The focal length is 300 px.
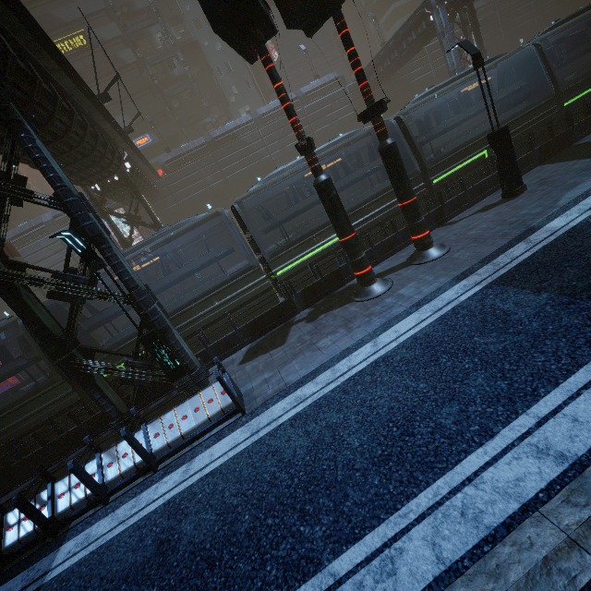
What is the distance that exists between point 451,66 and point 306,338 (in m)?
28.9

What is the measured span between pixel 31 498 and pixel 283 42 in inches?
2155

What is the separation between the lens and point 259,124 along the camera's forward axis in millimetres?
33750

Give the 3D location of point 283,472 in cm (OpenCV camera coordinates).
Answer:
(-21, 301, 504)

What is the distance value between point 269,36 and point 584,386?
10836 mm

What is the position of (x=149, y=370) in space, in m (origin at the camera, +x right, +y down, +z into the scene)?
(-4.41, 2.27, 8.90)

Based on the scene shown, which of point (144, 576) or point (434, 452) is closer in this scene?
point (434, 452)

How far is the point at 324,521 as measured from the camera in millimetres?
3982

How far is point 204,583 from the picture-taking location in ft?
13.2

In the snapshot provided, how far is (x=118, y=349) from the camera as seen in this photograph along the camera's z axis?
11078 millimetres

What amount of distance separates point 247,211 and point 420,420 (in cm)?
3318

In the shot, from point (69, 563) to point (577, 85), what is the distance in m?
25.6

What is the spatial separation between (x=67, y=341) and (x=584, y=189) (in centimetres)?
1558

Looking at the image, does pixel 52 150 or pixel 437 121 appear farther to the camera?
pixel 437 121

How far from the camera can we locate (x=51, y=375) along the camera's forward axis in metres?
12.2

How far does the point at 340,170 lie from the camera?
20719 millimetres

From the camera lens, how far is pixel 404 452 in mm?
4293

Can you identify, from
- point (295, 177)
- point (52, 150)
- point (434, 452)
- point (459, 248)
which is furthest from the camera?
point (295, 177)

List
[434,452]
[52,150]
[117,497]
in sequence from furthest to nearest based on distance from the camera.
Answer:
1. [52,150]
2. [117,497]
3. [434,452]

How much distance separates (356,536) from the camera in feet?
11.9

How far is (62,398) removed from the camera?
1091 centimetres

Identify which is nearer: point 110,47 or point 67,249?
point 67,249

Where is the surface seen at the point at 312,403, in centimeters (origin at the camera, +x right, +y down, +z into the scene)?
(36, 228, 626)
